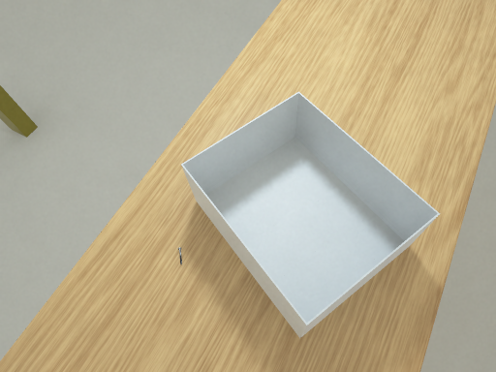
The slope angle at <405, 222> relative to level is 90 deg.
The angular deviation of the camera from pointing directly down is 30 deg.
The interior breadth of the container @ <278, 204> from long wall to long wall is 210 mm.
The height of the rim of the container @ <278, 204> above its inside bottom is 110 mm.
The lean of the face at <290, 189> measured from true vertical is 90 deg.
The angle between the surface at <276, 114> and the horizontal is 90 deg.
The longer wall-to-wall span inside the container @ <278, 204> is 261 mm.
